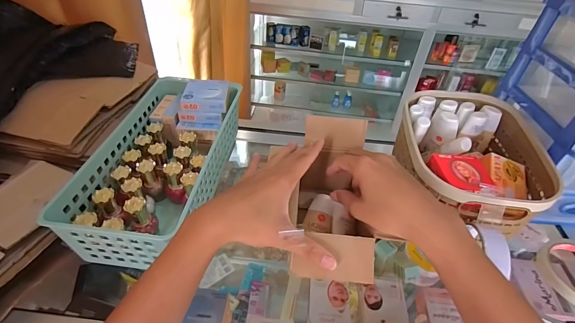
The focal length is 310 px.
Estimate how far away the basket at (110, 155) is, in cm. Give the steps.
Edges: (237, 83), (82, 258)
True size: about 31.6 cm
Size in pixels = sqrt((237 - 82)^2 + (258 - 83)^2) = 234 px
Depth = focal length * true size / size in pixels = 310 * 31.6 / 234 = 41.9 cm
